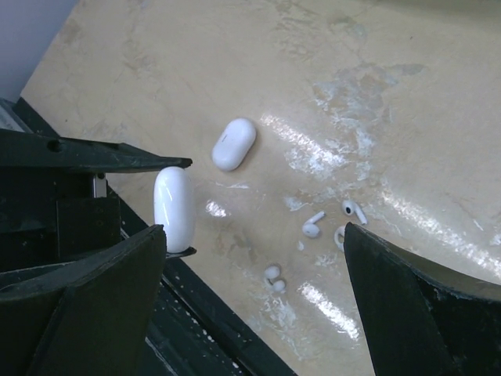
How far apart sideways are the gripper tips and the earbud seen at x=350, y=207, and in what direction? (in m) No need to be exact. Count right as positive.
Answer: 0.09
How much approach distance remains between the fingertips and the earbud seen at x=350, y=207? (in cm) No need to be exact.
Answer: 10
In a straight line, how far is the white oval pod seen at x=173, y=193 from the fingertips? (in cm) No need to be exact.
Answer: 6
